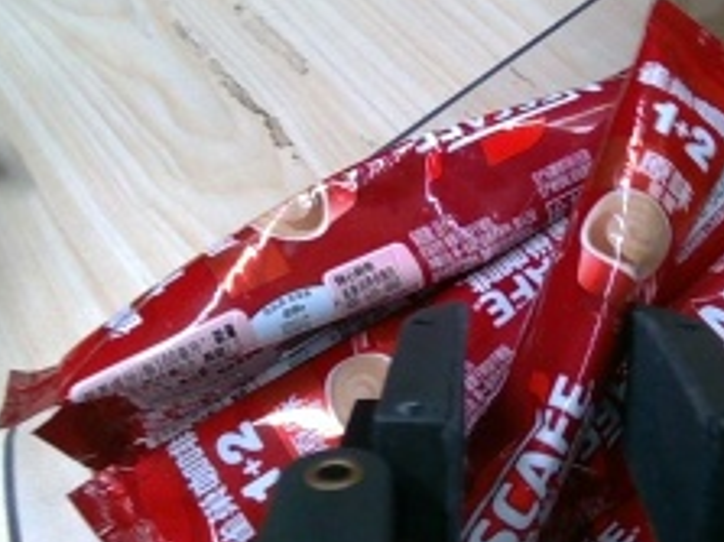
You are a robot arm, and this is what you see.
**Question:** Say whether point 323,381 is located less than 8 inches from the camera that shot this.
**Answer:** Yep.

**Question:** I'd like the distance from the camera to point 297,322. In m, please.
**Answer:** It's 0.11 meters away.

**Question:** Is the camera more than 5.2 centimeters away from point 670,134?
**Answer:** Yep.

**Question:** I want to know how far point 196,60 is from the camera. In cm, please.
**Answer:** Depth: 28 centimeters.

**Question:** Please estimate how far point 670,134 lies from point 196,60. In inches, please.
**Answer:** Straight line: 8 inches.

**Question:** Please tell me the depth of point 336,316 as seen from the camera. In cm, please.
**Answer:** Looks like 12 centimeters.

